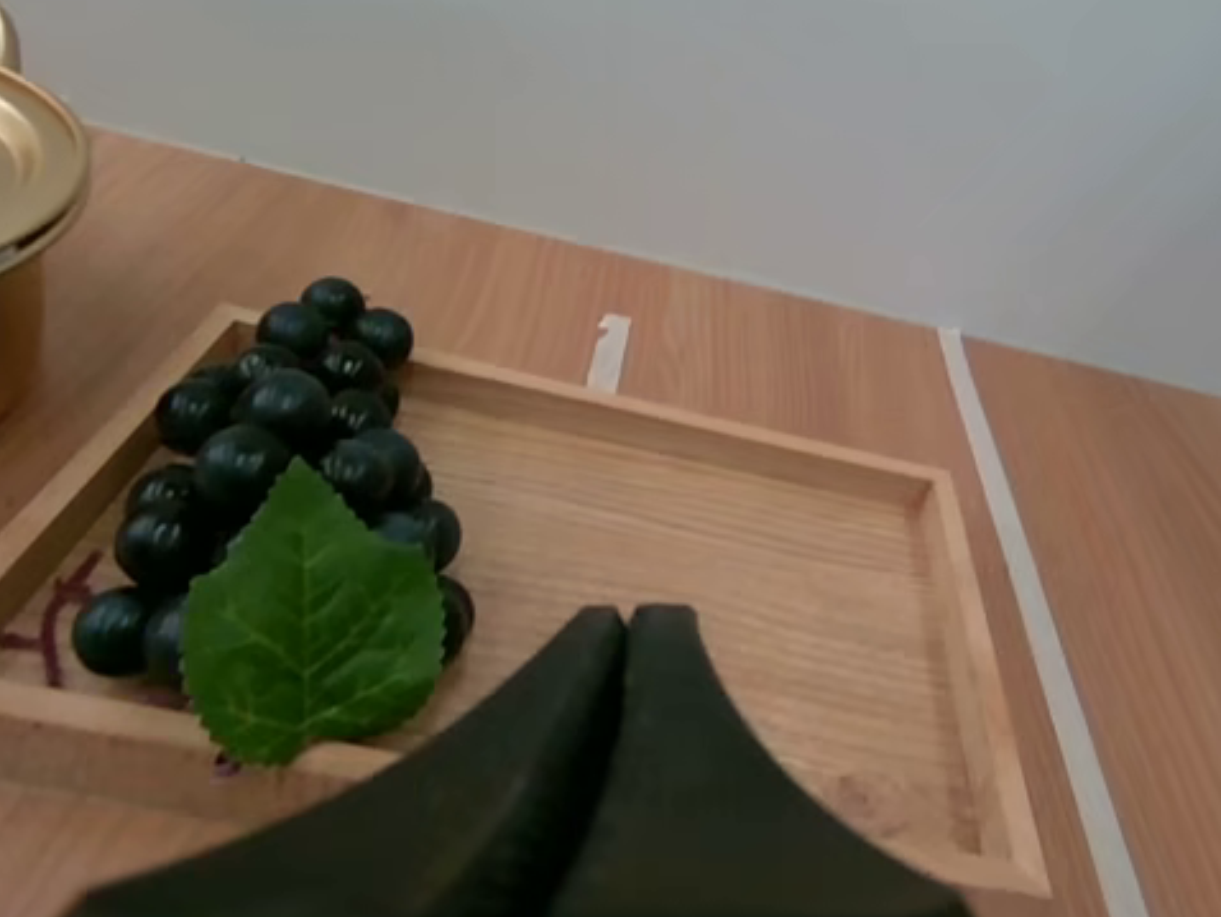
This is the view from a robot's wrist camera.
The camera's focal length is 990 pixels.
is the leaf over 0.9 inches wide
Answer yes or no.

yes

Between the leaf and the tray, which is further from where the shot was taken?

the tray

